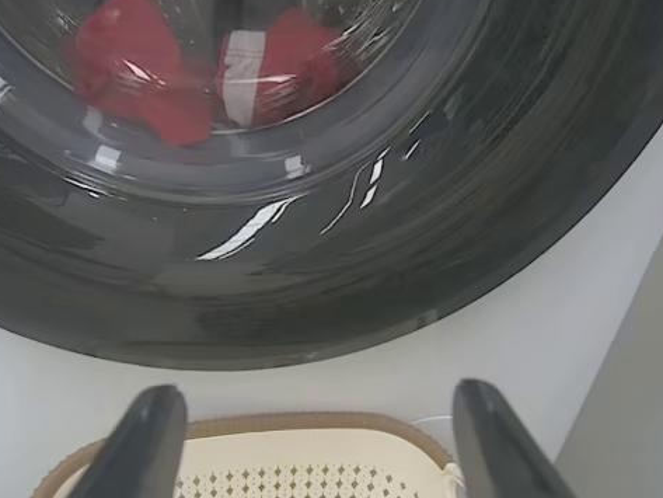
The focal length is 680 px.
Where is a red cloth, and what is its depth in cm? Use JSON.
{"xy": [133, 80], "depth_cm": 41.6}
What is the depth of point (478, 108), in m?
0.330
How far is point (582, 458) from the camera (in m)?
0.678
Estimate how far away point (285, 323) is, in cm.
38.5
